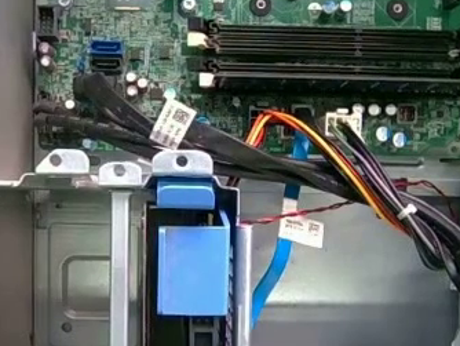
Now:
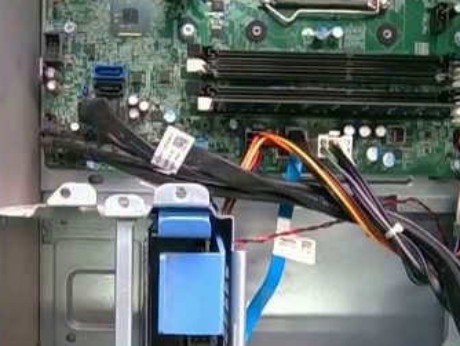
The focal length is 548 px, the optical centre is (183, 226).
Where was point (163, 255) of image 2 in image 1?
[162, 229]
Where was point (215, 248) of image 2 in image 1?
[219, 222]
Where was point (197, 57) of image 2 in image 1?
[198, 31]
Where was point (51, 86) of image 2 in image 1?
[45, 61]
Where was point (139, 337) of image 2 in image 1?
[137, 321]
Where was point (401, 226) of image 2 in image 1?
[414, 207]
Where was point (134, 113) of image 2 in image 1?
[132, 91]
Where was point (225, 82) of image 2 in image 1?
[227, 58]
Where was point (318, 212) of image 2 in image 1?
[327, 193]
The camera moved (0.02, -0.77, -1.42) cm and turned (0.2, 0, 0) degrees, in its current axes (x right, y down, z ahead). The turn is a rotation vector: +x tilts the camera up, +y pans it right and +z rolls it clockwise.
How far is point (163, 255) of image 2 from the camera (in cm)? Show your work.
In image 1: (162, 229)
Lens distortion: small
Corrected for the turn = (162, 229) rotated by (-0.2, 0, 0) degrees = (162, 231)
Parallax in y = 231 − 255 = -24 px
Pixels from centre = 231 − 226 = 5 px
Depth = (focal length × move down − pixels from centre × move ahead) ÷ parallax = (548 × (-0.77) − 5 × (-1.42)) ÷ (-24) = (-421.96 − (-7.1)) ÷ (-24) = -414.86 ÷ (-24) = 17.3 cm
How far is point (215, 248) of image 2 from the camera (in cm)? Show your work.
In image 1: (219, 222)
Lens distortion: small
Corrected for the turn = (219, 222) rotated by (-0.2, 0, 0) degrees = (219, 224)
Parallax in y = 224 − 248 = -24 px
Pixels from centre = 224 − 226 = -2 px
Depth = (focal length × move down − pixels from centre × move ahead) ÷ parallax = (548 × (-0.77) − (-2) × (-1.42)) ÷ (-24) = (-421.96 − 2.84) ÷ (-24) = -424.8 ÷ (-24) = 17.7 cm
